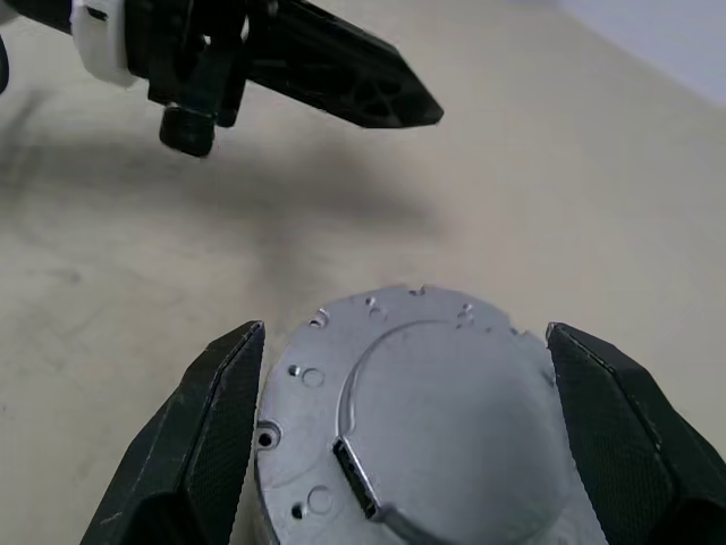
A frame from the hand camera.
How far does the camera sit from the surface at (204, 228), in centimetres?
That's 18.3 centimetres.
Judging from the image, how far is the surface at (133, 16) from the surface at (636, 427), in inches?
Approximately 6.2 inches.
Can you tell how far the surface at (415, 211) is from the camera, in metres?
I'd estimate 0.216 metres.
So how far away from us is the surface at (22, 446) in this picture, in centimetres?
Estimated at 11.3 centimetres.
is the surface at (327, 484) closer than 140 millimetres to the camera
yes
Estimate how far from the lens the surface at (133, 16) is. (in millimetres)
It's 127 millimetres away.
